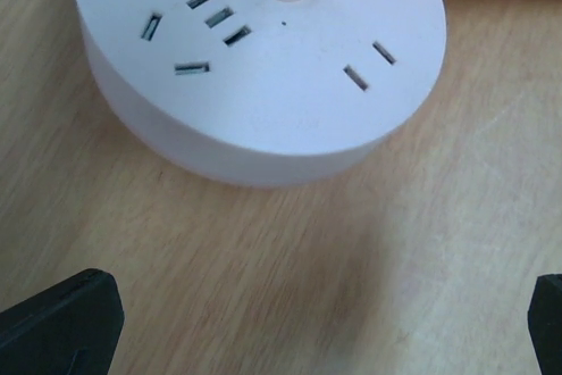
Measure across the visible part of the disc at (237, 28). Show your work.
Real span: about 9.5 cm
Opposite edges: (82, 28), (446, 28)
Span in the image = 446 - 82 = 364 px
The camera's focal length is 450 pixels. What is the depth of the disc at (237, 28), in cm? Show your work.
Distance = focal length * real span / span in the image = 450 * 9.5 / 364 = 11.7 cm
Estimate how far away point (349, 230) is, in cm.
15.1
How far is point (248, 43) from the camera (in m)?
0.107
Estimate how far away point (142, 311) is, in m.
0.139
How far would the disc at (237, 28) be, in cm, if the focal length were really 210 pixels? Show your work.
Distance = focal length * real span / span in the image = 210 * 9.5 / 364 = 5.5 cm
